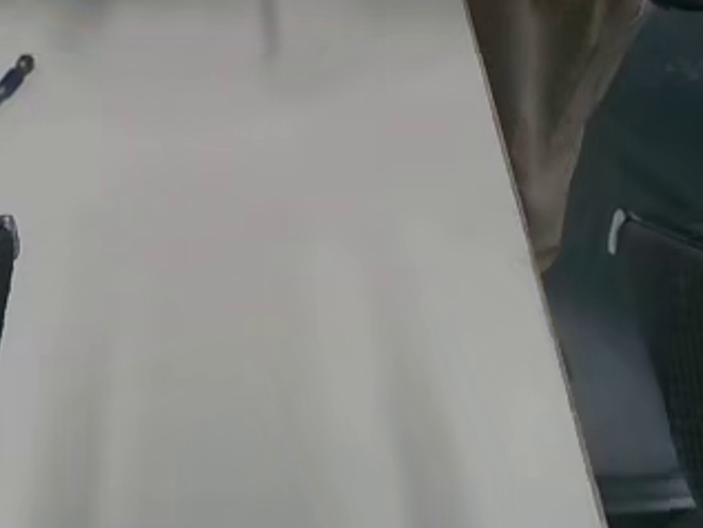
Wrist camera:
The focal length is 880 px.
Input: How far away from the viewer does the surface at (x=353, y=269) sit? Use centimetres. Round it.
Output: ~27 centimeters
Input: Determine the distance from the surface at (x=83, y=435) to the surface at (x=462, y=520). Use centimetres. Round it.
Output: ~10 centimeters
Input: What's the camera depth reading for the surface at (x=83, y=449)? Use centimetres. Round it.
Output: ~23 centimeters
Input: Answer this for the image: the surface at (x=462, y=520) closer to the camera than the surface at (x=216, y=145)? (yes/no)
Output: Yes
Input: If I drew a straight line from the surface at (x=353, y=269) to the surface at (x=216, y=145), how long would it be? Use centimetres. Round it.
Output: ~8 centimeters
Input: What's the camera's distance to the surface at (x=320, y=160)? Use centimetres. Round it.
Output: ~31 centimeters
